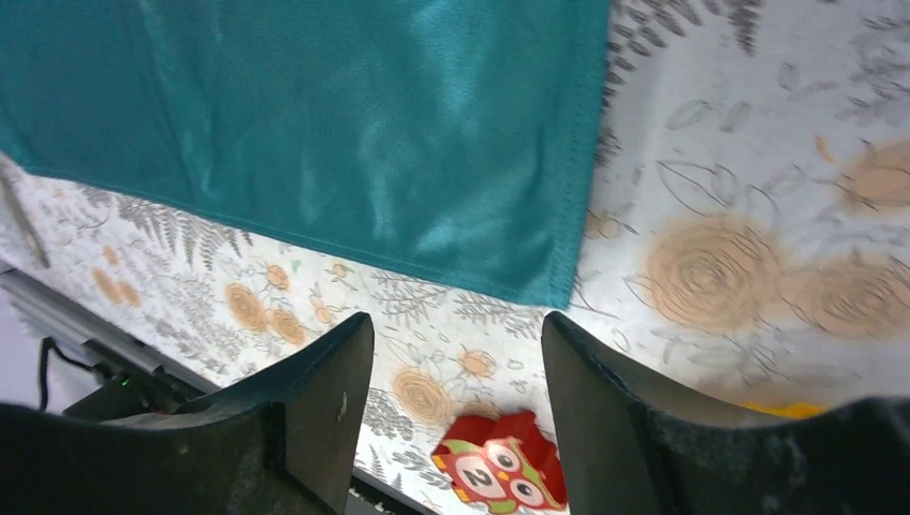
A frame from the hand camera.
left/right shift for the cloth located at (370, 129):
left: 0.038 m
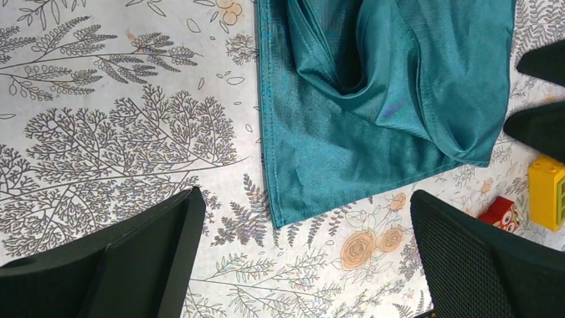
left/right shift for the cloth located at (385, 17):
right: 0.054 m
